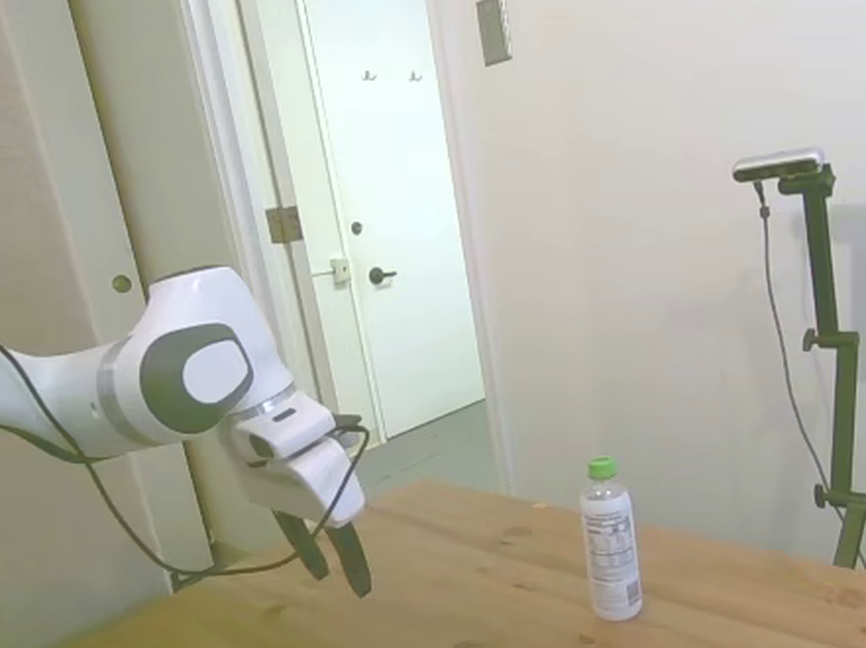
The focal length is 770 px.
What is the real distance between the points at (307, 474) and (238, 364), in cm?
11.3
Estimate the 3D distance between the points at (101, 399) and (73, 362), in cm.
6.3
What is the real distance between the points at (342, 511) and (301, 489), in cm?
4.9
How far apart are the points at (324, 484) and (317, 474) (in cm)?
1.1
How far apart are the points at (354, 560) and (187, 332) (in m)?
0.274
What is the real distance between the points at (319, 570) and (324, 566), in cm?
0.8
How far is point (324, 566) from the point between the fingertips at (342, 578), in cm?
4.1
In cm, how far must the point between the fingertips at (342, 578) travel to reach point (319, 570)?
4.1
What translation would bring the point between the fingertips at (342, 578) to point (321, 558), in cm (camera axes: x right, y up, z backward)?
-3.0, 1.5, -2.7
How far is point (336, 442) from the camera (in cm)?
71.2
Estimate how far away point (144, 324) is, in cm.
64.2
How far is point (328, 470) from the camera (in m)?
0.699
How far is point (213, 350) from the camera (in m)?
0.643
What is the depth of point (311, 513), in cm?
73.2
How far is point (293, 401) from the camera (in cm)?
73.2
